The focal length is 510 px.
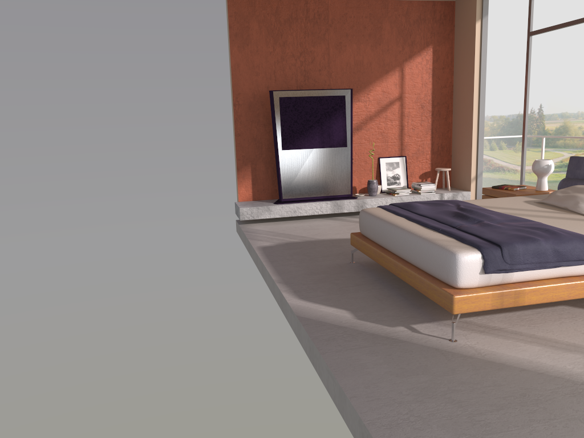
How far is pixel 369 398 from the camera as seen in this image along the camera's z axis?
2.61 m

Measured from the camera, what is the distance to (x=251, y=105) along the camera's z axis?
24.1 ft

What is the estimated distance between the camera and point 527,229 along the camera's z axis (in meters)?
3.58

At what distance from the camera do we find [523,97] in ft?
73.0

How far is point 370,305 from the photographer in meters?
3.92

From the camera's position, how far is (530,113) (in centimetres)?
2223

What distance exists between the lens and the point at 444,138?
8103 mm

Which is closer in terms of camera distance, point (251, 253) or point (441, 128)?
point (251, 253)

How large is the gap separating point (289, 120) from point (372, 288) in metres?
3.50

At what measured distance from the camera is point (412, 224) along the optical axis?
4.07 m

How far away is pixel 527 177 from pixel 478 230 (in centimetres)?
2131

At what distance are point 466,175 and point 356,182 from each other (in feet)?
5.57

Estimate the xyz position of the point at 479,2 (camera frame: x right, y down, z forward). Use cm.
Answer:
(268, -309, 723)

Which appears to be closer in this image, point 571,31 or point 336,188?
point 336,188

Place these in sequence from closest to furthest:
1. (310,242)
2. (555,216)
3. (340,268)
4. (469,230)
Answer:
(469,230)
(555,216)
(340,268)
(310,242)

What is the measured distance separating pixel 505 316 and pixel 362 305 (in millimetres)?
1022

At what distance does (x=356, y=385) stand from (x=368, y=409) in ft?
0.77

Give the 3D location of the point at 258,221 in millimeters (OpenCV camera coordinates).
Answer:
(-497, 38, 7413)

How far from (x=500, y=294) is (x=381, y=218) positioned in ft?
4.55

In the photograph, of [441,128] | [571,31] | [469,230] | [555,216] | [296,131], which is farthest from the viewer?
[571,31]

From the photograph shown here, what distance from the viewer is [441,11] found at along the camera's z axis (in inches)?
304

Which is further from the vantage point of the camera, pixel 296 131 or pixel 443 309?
pixel 296 131

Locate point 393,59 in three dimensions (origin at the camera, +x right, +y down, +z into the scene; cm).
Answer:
(154, -243, 769)
